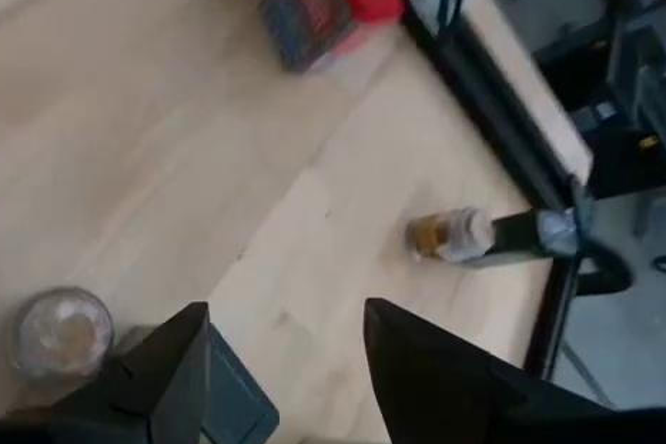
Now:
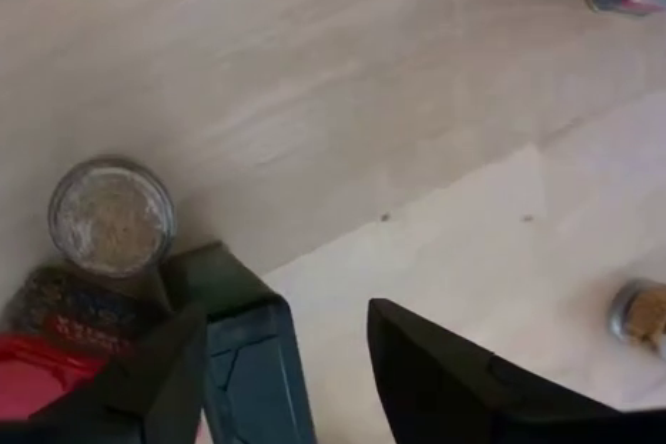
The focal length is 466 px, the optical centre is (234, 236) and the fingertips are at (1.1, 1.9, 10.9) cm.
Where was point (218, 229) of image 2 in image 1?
[133, 315]
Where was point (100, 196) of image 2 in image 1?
[50, 317]
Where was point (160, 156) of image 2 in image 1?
[70, 279]
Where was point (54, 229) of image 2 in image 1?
[19, 358]
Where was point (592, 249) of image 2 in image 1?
[375, 213]
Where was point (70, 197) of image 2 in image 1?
[29, 324]
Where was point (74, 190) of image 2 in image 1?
[32, 318]
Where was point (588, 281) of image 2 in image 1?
[386, 233]
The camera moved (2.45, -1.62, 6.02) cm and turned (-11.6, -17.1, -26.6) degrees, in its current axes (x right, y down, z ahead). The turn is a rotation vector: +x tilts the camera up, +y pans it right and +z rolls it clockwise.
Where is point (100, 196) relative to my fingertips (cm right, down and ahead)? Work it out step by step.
Match in image 1: (50, 317)
Lens distortion: small
With the camera's turn undone = (50, 317) rotated by (11.6, 17.1, 26.6) degrees = (199, 168)
Shift in x = 199 - 100 = 99 px
Pixels from centre = 199 - 234 = -35 px
Depth = (focal length × move right - pixels from centre × move ahead) / shift = (466 × 2.45 - (-35) × 6.02) / 99 = (1141.7 - (-210.7)) / 99 = 1352.4 / 99 = 13.7 cm
Right of the camera = (x - centre x) × depth / focal length = (100 - 234) × 13.7 / 466 = -3.9 cm
Down from the camera = (y - centre y) × depth / focal length = (196 - 236) × 13.7 / 466 = -1.2 cm
From the fingertips = (right, down, depth) - fingertips = (-3.9, -1.2, 13.7) - (1.1, 1.9, 10.9) = (-5.0, -3.1, 2.8) cm
Would the fingertips close on that exact spot? no
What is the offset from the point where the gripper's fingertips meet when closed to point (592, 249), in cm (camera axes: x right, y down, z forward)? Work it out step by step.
Match in image 1: (375, 213)
Lens distortion: small, but the shift is too small to rely on once the turn is undone
Depth ≈ 25.8 cm
Right of the camera ≈ 20.1 cm
Down from the camera ≈ 0.7 cm
From the fingertips = (right, down, depth) - fingertips = (20.1, 0.7, 25.8) - (1.1, 1.9, 10.9) = (19.0, -1.2, 14.9) cm
Would the fingertips close on that exact spot? no
